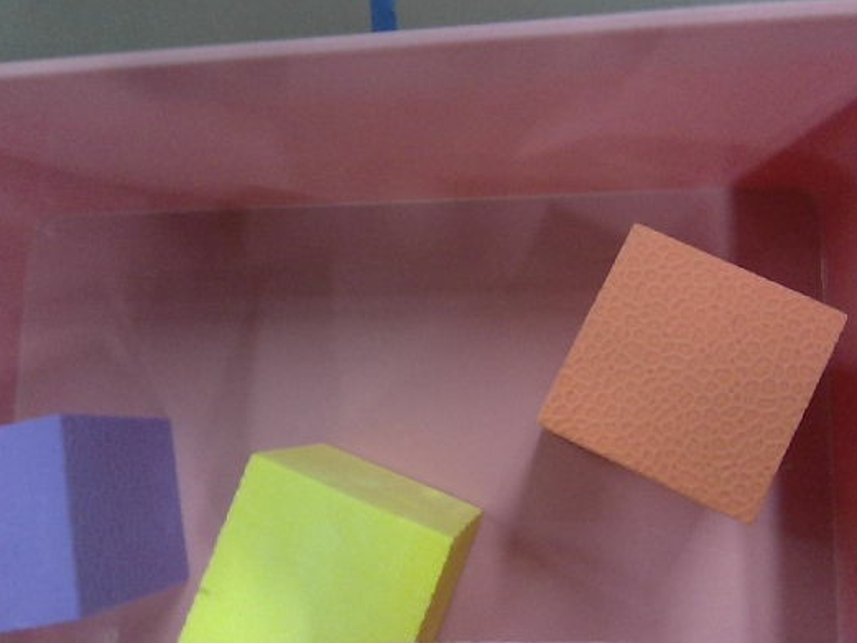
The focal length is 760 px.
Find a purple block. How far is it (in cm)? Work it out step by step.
Pixel: (56, 527)
Edges: (36, 420), (61, 620)
Span in the image = √((61 - 36)² + (620 - 420)²) = 202 px
Real span ≈ 6.0 cm
Depth = focal length · real span / span in the image = 760 · 6.0 / 202 = 22.6 cm
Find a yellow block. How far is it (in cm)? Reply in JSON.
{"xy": [338, 558], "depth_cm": 20.4}
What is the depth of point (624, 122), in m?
0.221
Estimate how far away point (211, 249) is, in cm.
29.2
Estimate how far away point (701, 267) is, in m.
0.203
